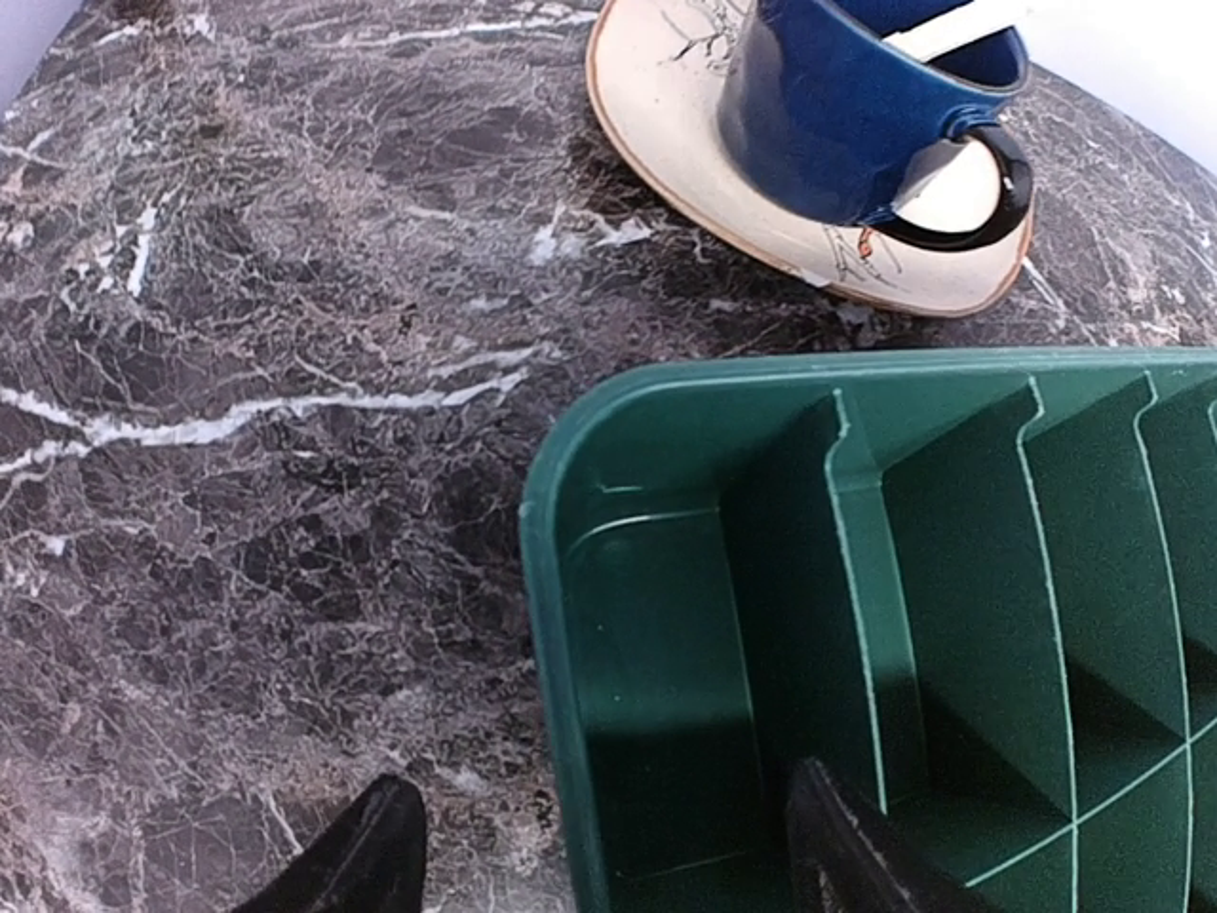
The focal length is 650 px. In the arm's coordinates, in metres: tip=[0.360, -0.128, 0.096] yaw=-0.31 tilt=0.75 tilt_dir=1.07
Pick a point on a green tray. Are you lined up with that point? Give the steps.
Green tray: at (923, 571)
Where the gripper would land if lowered vertically: (605, 798)
Gap right in the image ≈ 0.113 m
Gap up in the image ≈ 0.045 m
Image right, in the arm's axes = (cos(yaw), sin(yaw)) = (cos(-0.31), sin(-0.31)) = (0.952, -0.305)
Image up, in the arm's axes = (-sin(yaw), cos(yaw)) = (0.305, 0.952)
Move = gap right × image right + gap up × image up = 0.113 × (0.952, -0.305) + 0.045 × (0.305, 0.952) = (0.121, 0.008) m
Target = tip + move = (0.360, -0.128) + (0.121, 0.008) = (0.481, -0.120) m
Distance to move = √(0.121² + 0.008²) = 0.121 m
Lined up (within 0.02 m)? 0.121 ≥ 0.02, so no
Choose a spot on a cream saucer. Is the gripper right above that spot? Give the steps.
Cream saucer: at (656, 52)
Where the gripper would land if lowered vertically: (605, 798)
Gap right in the image ≈ 0.037 m
Gap up in the image ≈ 0.248 m
Image right, in the arm's axes = (cos(yaw), sin(yaw)) = (cos(-0.31), sin(-0.31)) = (0.952, -0.305)
Image up, in the arm's axes = (-sin(yaw), cos(yaw)) = (0.305, 0.952)
Move = gap right × image right + gap up × image up = 0.037 × (0.952, -0.305) + 0.248 × (0.305, 0.952) = (0.111, 0.225) m
Target = tip + move = (0.360, -0.128) + (0.111, 0.225) = (0.471, 0.097) m
Distance to move = √(0.111² + 0.225²) = 0.251 m
Lined up (within 0.02 m)? 0.251 ≥ 0.02, so no
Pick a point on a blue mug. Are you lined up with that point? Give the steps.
Blue mug: at (833, 122)
Where the gripper would land if lowered vertically: (605, 798)
Gap right in the image ≈ 0.075 m
Gap up in the image ≈ 0.168 m
Image right, in the arm's axes = (cos(yaw), sin(yaw)) = (cos(-0.31), sin(-0.31)) = (0.952, -0.305)
Image up, in the arm's axes = (-sin(yaw), cos(yaw)) = (0.305, 0.952)
Move = gap right × image right + gap up × image up = 0.075 × (0.952, -0.305) + 0.168 × (0.305, 0.952) = (0.123, 0.137) m
Target = tip + move = (0.360, -0.128) + (0.123, 0.137) = (0.483, 0.009) m
Distance to move = √(0.123² + 0.137²) = 0.184 m
Lined up (within 0.02 m)? 0.184 ≥ 0.02, so no
